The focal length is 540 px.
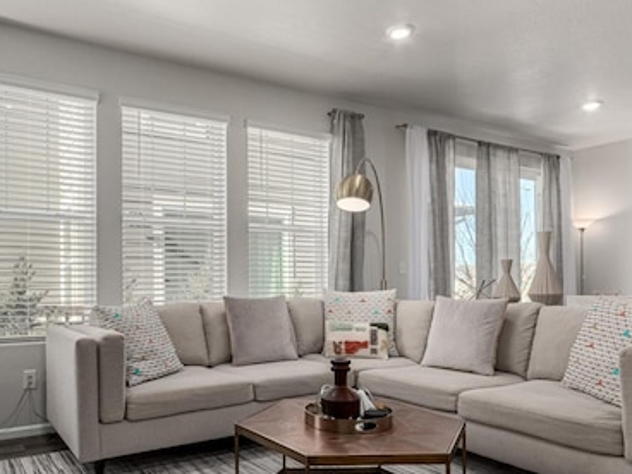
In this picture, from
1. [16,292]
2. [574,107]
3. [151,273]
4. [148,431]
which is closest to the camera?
[148,431]

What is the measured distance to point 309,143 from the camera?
4935 millimetres

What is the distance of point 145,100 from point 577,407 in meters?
3.31

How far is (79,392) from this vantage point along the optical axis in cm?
248

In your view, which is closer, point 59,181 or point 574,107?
point 59,181

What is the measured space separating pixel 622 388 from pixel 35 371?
3219 mm

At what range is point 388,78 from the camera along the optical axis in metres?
4.71

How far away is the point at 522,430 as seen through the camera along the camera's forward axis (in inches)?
103

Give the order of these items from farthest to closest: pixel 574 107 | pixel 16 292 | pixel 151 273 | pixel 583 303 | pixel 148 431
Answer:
pixel 574 107, pixel 583 303, pixel 151 273, pixel 16 292, pixel 148 431

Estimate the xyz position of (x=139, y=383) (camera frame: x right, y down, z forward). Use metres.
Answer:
(-0.98, 0.82, 2.84)

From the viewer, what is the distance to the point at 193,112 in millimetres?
4142

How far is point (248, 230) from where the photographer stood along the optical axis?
4442 mm

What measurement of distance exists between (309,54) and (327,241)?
1636 millimetres

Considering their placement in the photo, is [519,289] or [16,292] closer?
[16,292]

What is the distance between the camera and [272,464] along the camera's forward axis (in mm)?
2889

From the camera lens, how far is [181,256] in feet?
13.3

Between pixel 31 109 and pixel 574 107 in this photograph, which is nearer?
pixel 31 109

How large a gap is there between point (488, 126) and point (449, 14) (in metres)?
2.89

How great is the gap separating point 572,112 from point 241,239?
368 cm

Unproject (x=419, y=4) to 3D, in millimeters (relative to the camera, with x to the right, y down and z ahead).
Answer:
(599, -1394, 3451)

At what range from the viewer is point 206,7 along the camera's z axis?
3.29 m

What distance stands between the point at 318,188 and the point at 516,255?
2.80m

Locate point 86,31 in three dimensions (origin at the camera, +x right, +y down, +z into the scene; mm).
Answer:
(-1541, -1372, 3490)
